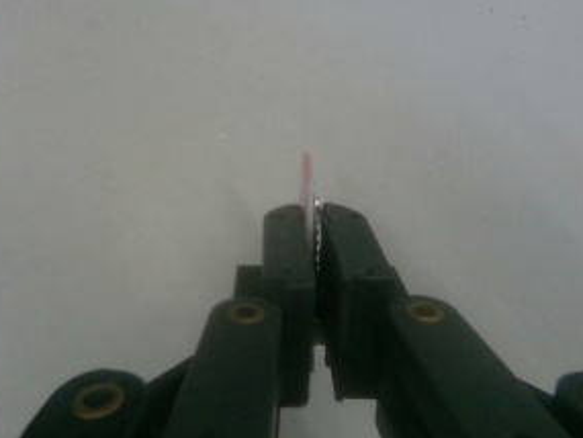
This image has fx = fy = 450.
Next, the distance between point (46, 252) and point (80, 181). Use millimetres.
Approximately 26 millimeters.
I'm trying to tell which is farther from the camera, point (195, 44) or point (9, 385).
Point (195, 44), it's more distant.
Would you say point (80, 181) is behind point (428, 5), depth-wise, from the camera's view? Reply YES or NO.
NO.
What's the distance from my viewpoint to point (160, 279)? Use millimetres.
That's 137 millimeters.
What distance separates point (21, 197) from the camera? Use millimetres.
Its depth is about 144 millimeters.
Say the depth of point (46, 252). Use millimetres.
Somewhere near 138 millimeters.
